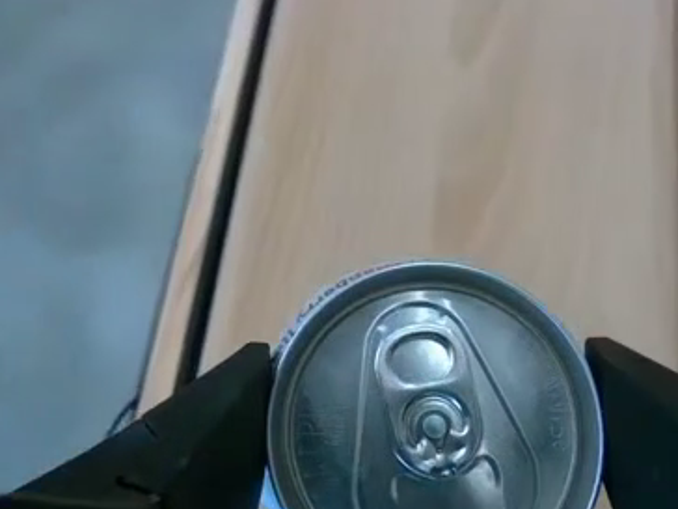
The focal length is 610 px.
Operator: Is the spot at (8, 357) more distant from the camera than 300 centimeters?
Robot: no
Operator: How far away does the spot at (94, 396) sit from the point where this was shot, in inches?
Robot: 47 inches
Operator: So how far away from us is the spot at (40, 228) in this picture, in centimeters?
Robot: 135 centimeters
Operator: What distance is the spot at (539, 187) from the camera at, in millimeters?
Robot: 259 millimeters
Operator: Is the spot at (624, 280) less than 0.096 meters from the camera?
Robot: no
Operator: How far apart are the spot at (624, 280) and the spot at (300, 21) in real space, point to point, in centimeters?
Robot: 20 centimeters
